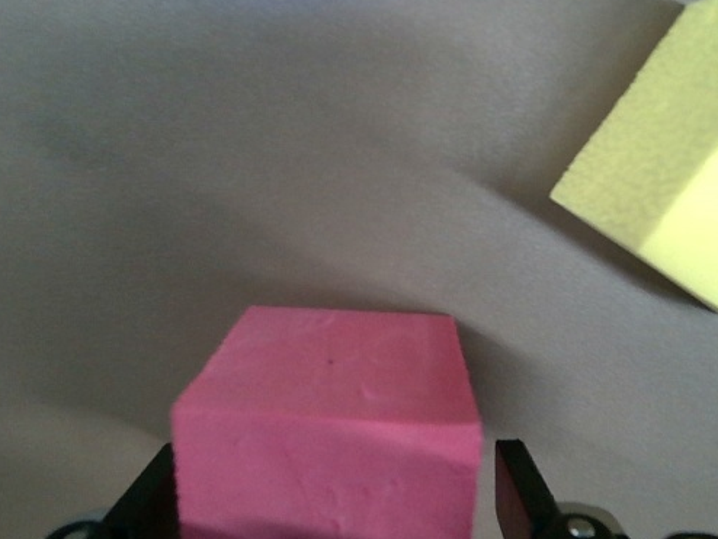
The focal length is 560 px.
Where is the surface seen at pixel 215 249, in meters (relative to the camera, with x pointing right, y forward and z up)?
(-0.041, 0.162, 0.006)

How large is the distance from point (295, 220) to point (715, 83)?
104 mm

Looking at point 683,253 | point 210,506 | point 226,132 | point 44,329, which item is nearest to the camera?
point 683,253

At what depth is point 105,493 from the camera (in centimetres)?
18.8

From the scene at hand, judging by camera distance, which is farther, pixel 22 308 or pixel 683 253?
pixel 22 308

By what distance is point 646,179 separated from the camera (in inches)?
4.15

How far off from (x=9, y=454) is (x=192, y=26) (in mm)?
146

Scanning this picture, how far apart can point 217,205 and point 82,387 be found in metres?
0.073

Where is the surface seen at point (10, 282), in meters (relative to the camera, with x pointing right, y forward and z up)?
(-0.103, 0.169, -0.004)

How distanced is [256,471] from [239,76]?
0.322ft

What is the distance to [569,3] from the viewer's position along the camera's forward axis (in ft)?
0.449

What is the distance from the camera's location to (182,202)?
6.24 inches

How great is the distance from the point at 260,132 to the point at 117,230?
2.00 inches

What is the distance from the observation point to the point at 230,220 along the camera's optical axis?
159mm

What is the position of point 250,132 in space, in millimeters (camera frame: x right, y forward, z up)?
(-29, 152, 37)

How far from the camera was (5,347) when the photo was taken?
176 millimetres

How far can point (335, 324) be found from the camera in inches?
6.00

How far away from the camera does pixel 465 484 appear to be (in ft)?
0.355

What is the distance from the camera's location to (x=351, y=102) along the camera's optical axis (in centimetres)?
14.7

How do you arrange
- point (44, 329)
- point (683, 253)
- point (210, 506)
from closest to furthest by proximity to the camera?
1. point (683, 253)
2. point (210, 506)
3. point (44, 329)

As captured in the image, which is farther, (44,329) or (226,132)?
(44,329)

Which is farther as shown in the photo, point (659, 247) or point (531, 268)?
point (531, 268)
